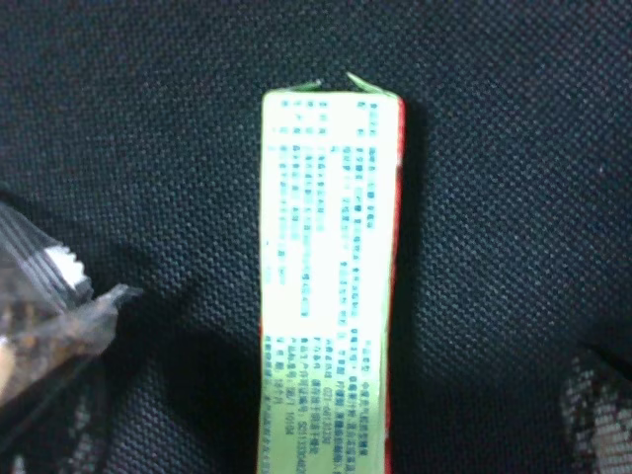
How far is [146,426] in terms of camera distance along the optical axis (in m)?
0.145

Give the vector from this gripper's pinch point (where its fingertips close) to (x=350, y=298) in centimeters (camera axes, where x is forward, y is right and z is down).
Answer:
(0.6, 0.4, -1.7)

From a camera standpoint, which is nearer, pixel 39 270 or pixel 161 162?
pixel 39 270

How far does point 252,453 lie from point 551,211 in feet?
0.299

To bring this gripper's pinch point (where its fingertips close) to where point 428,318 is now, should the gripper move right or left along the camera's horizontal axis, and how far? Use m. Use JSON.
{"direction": "right", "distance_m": 0.024}

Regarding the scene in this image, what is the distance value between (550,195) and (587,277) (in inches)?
0.86

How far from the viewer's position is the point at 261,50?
0.139 metres

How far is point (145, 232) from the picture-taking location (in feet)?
0.464

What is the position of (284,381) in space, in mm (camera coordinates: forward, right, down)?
(128, -7, 31)

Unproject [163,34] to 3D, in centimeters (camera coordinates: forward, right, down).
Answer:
(13.9, -3.5, -4.7)

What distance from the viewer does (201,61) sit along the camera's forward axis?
0.139 meters

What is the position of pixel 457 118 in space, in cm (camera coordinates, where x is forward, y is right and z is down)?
(14.1, 3.3, -2.8)

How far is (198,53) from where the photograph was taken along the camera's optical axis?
139 mm

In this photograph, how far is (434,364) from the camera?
145 mm

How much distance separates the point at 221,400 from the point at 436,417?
0.170 feet

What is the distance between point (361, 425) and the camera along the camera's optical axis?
12.8 cm

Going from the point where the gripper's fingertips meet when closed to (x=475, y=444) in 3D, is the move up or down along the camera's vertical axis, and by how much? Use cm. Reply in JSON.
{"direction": "down", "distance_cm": 2.0}

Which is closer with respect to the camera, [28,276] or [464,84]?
[28,276]

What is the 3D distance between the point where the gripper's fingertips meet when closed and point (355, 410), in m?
0.012

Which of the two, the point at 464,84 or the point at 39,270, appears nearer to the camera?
the point at 39,270

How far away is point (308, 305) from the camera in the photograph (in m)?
0.127

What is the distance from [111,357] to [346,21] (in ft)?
0.315

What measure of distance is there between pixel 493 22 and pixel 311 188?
5.9 cm

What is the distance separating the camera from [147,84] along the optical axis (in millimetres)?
140
